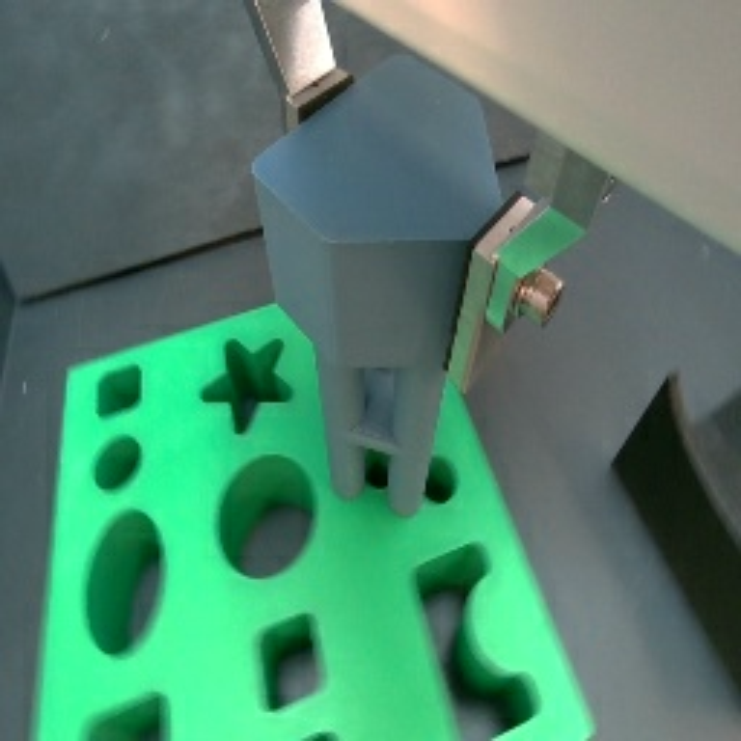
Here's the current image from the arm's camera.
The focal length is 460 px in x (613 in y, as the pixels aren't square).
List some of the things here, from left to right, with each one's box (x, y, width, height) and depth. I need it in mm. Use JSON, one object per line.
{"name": "green shape sorting board", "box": [35, 307, 555, 434], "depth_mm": 224}
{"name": "black curved object", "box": [614, 376, 127, 316], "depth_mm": 244}

